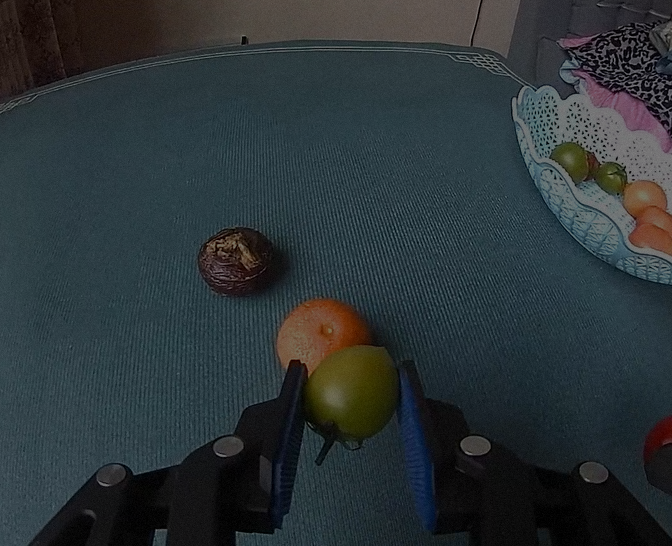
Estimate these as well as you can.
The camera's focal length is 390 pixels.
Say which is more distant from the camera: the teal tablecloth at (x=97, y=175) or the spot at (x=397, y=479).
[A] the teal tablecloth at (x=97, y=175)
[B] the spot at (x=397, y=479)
[A]
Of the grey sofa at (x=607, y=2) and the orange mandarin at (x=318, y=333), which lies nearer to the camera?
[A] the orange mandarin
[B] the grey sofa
[A]
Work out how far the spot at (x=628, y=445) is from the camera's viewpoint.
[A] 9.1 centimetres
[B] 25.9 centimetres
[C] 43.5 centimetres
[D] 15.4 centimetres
[D]
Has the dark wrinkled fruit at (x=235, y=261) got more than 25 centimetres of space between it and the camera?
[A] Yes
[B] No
[B]
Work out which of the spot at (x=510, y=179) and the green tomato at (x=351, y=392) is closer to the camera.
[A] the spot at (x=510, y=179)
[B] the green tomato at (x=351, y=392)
[B]
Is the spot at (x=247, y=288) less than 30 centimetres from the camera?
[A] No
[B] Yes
[B]
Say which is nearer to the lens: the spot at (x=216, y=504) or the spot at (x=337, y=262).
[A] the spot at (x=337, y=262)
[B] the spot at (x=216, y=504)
[B]
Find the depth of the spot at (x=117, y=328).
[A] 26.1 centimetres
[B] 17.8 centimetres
[B]
